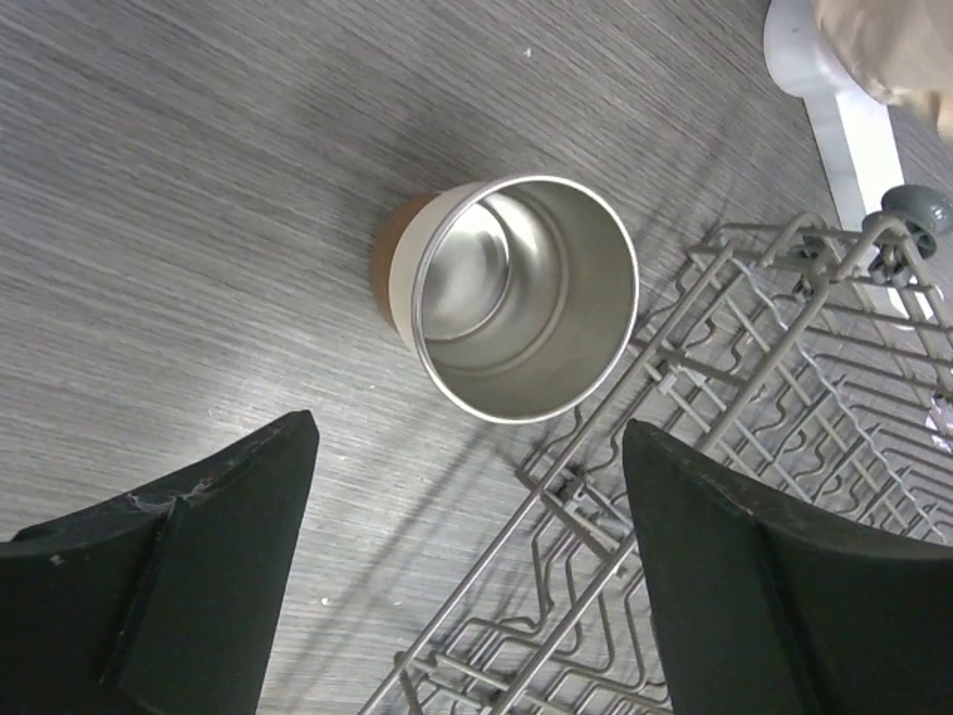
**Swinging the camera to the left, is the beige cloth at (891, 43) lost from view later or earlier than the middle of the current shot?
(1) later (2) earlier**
(2) earlier

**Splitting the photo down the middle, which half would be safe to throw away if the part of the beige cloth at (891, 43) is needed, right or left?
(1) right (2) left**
(2) left

